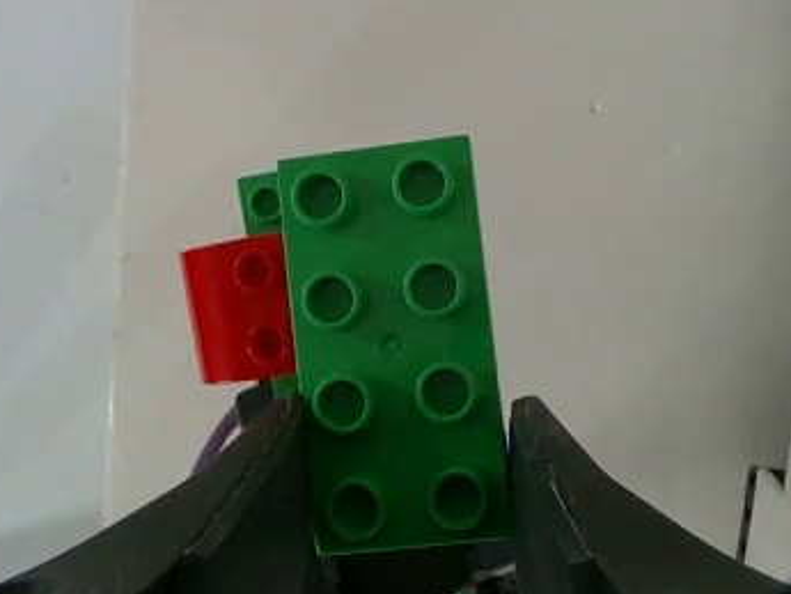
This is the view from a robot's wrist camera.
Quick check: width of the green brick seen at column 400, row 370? Roughly 3.0 cm
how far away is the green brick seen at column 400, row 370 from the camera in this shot Roughly 13.7 cm
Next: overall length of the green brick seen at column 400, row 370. Roughly 6.1 cm
